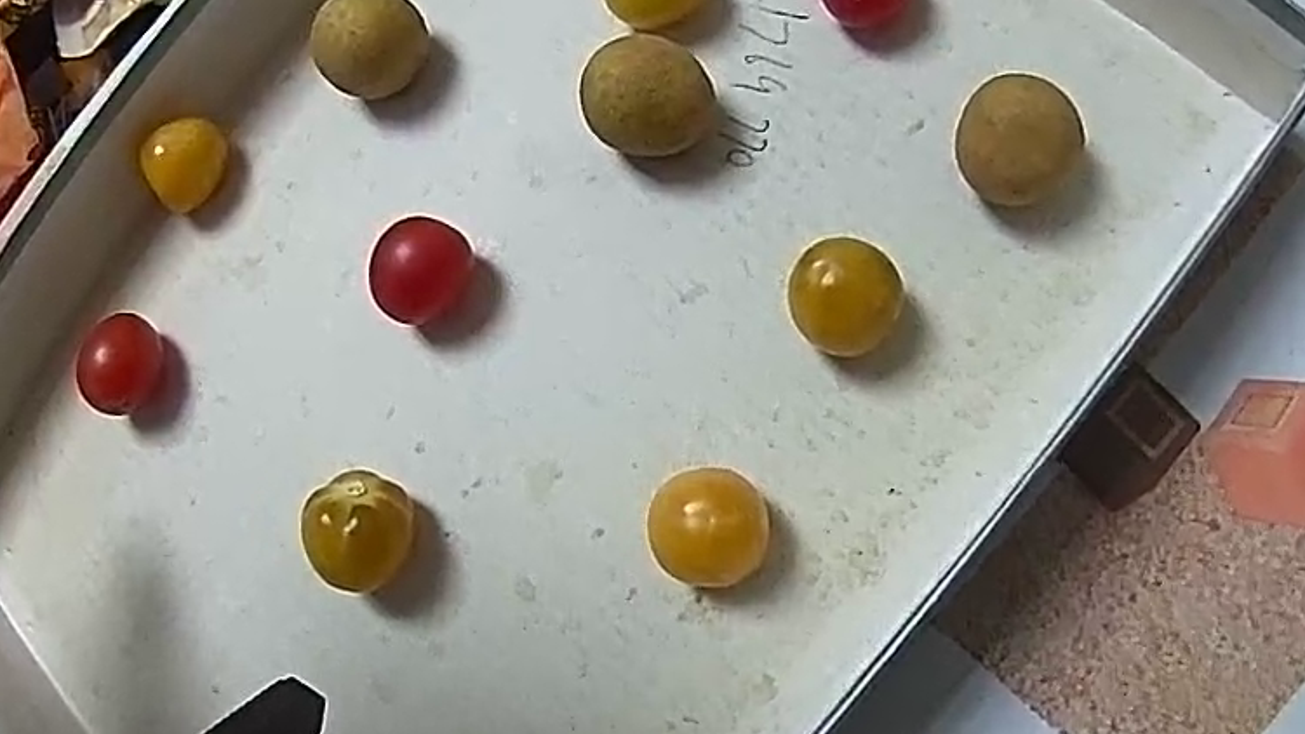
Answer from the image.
the yellow cherry tomato near [709, 526] grip opening - 22 millimeters
depth of the yellow cherry tomato near [709, 526] - 188 millimeters
